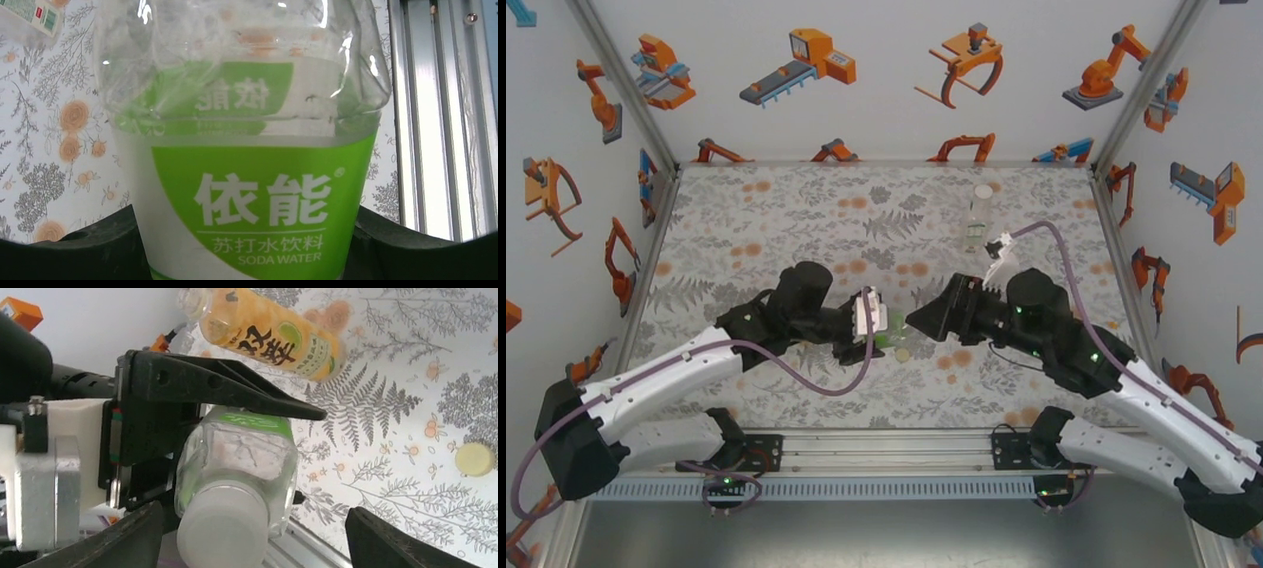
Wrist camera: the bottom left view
> The yellowish cap located at [474, 458] is on the left or the right of the end effector?
(a) right
(b) left
a
> How far off is the yellowish cap located at [474, 458] from whoever took this picture?
(a) 0.33 m
(b) 0.18 m
a
> How far does the white cap located at [224, 533] sit from the gripper fingertips? (in meters) Roughly is fine.
0.02 m.
> The white-capped green-label bottle located at [238, 459] closer than 0.05 m to the fingertips?
(a) Yes
(b) No
a
